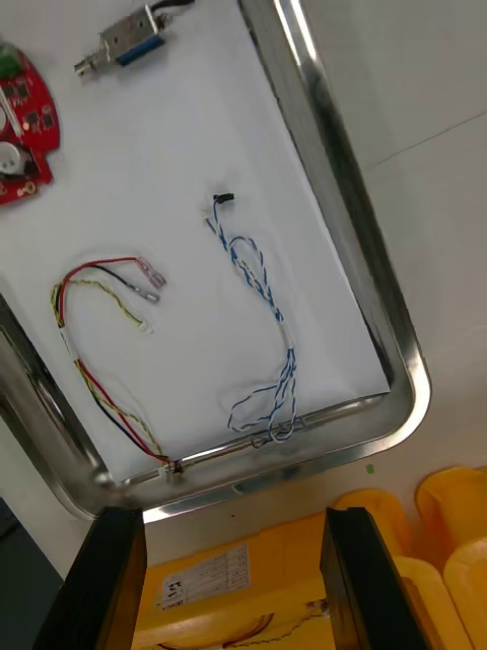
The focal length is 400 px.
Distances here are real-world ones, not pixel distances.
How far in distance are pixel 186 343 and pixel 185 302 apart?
0.03m

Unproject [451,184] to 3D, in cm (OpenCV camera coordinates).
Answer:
(12.3, -7.9, 22.4)

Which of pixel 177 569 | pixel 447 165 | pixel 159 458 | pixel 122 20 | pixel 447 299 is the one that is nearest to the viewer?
pixel 122 20

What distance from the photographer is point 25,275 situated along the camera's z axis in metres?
0.26

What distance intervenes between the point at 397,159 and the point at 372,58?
0.05 metres

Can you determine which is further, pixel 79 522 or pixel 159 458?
pixel 79 522

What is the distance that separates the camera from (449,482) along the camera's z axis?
10.68 inches

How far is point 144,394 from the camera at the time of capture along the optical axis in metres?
0.28

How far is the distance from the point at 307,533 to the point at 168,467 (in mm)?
111

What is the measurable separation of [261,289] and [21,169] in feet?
0.50

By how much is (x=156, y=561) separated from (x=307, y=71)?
363 mm

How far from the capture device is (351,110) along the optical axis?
0.22 m

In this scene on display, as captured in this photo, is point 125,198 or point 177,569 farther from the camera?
point 177,569

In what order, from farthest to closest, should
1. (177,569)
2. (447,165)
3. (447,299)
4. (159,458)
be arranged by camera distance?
(177,569)
(159,458)
(447,299)
(447,165)

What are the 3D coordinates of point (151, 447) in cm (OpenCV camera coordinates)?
(-6.0, 8.9, 29.0)

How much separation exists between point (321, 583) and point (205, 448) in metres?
0.11

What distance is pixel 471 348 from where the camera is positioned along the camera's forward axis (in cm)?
25.3

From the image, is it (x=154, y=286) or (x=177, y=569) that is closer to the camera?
(x=154, y=286)

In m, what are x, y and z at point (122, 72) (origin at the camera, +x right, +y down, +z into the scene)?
(-0.062, -0.138, 0.217)

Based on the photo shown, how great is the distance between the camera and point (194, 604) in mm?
259

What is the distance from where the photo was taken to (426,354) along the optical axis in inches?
10.09

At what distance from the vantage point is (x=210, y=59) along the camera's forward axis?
0.695ft

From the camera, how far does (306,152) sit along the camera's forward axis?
0.725ft
